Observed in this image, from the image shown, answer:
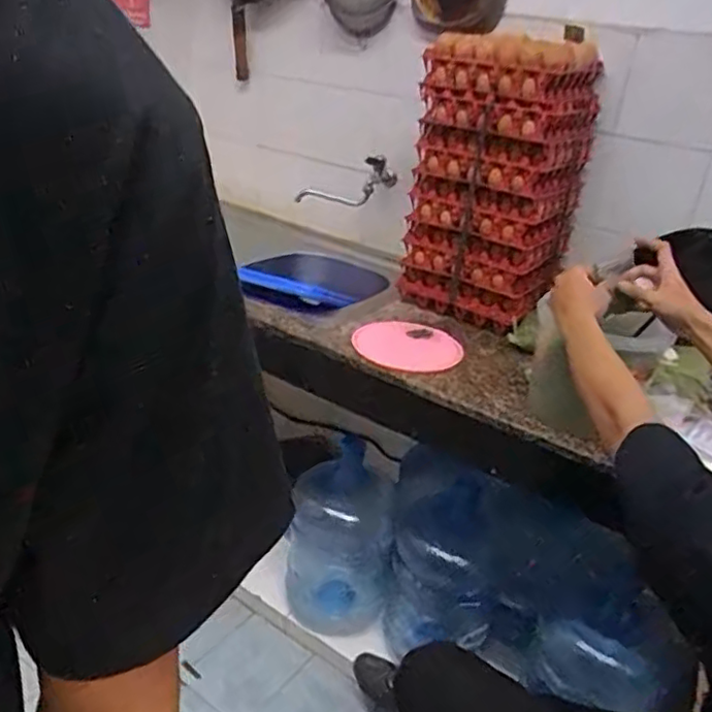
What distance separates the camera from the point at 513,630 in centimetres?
132.9

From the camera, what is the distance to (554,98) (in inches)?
52.64

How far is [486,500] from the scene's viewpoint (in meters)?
1.340

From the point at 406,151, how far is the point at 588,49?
478mm

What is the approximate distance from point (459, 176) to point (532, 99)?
204mm

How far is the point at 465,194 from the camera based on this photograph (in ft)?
4.562

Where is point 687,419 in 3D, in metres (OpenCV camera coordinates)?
(0.539, 0.103, 1.087)

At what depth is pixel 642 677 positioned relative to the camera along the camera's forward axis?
1.136 meters

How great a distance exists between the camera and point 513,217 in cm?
134.9

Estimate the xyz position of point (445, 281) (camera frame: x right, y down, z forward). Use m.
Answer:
(0.194, -0.163, 1.458)

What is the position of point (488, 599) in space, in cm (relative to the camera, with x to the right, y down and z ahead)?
(27.0, 49.4, 136.1)

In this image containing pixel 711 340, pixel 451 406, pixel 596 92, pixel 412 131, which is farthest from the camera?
pixel 412 131

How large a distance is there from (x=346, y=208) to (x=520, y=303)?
65.0 centimetres

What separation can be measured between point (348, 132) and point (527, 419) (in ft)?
3.396

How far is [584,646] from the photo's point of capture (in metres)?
1.211

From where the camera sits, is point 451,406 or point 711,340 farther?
point 451,406

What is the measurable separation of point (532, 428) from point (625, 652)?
1.396 ft

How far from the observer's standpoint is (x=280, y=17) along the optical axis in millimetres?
1790

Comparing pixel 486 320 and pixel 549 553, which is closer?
pixel 549 553

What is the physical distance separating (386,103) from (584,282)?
941 mm

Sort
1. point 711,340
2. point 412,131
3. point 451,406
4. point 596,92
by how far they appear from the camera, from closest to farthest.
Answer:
point 711,340, point 451,406, point 596,92, point 412,131

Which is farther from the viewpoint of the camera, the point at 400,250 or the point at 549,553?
the point at 400,250

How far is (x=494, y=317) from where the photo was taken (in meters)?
1.399
